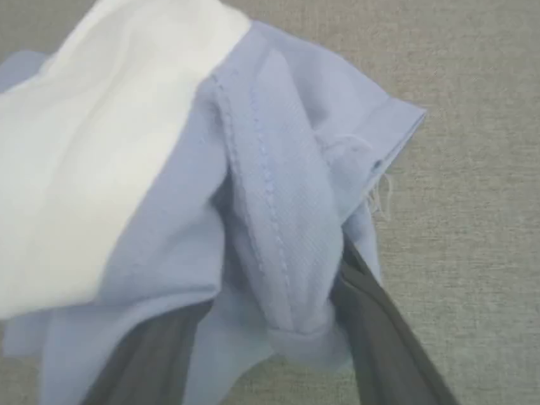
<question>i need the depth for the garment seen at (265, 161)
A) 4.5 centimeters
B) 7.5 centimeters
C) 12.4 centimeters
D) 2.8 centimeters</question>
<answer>B) 7.5 centimeters</answer>
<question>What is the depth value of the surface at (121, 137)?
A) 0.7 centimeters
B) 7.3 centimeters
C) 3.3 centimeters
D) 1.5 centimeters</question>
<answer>B) 7.3 centimeters</answer>
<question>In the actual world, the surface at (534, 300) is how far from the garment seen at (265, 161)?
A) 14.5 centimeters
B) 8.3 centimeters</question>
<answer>A) 14.5 centimeters</answer>
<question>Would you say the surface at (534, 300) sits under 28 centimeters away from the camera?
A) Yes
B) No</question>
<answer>A) Yes</answer>
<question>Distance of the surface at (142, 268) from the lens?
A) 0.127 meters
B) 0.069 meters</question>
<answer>B) 0.069 meters</answer>
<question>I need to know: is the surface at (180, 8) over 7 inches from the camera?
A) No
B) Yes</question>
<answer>A) No</answer>
